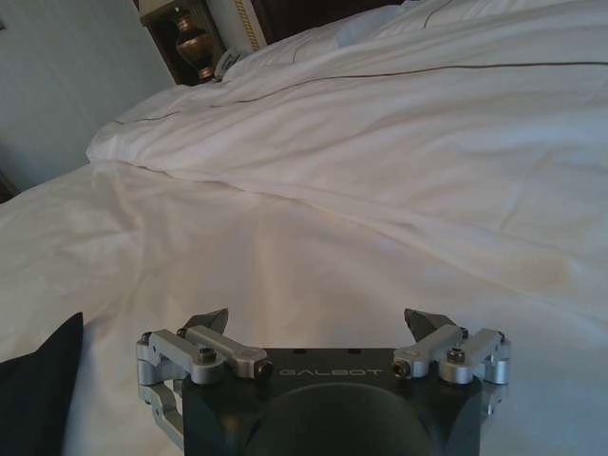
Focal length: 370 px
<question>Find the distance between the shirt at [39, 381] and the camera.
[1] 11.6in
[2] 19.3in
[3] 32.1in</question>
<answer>1</answer>
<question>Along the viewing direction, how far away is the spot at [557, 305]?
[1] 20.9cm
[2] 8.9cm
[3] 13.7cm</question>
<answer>1</answer>
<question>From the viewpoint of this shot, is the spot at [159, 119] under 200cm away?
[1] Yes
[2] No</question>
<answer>1</answer>
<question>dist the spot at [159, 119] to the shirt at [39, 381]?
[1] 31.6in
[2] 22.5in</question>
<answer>1</answer>
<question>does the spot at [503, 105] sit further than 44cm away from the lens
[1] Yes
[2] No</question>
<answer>2</answer>
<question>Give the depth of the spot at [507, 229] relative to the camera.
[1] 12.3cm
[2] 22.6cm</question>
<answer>2</answer>
